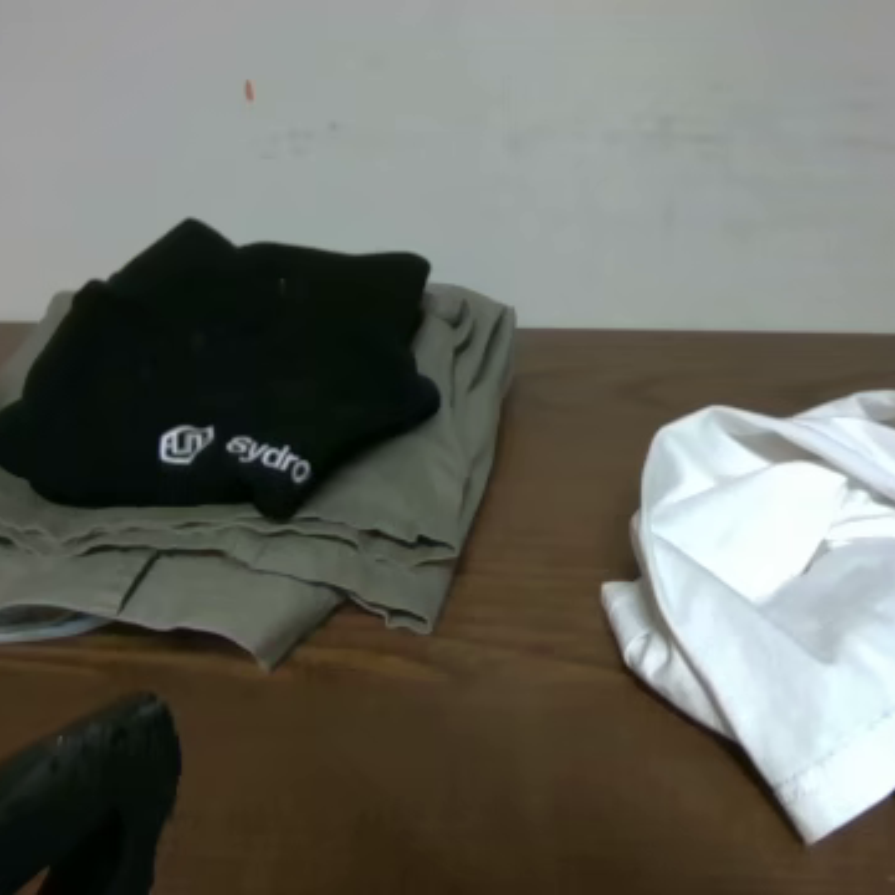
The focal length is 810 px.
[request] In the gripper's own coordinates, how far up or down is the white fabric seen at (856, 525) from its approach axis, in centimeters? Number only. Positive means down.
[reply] 11.2
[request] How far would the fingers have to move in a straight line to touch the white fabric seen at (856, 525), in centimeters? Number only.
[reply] 28.7
